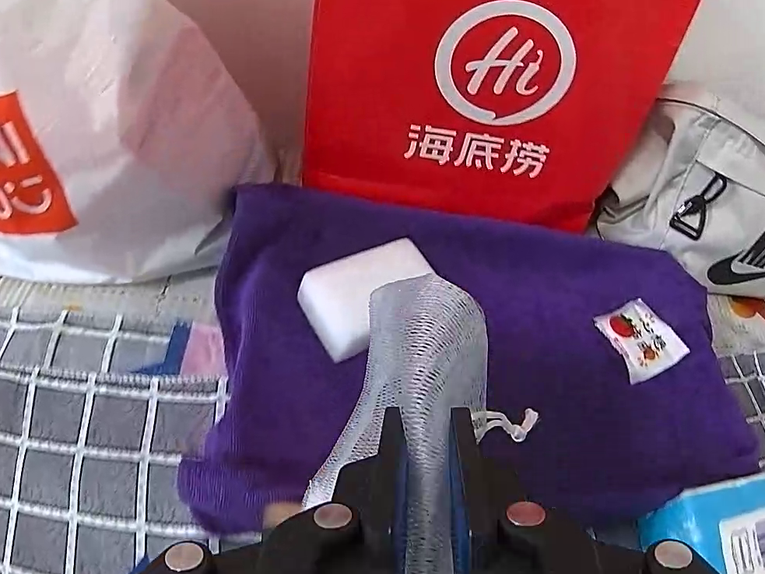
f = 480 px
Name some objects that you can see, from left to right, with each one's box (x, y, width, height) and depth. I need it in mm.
1. purple towel: [178, 185, 580, 349], 288 mm
2. white sponge: [297, 238, 137, 125], 268 mm

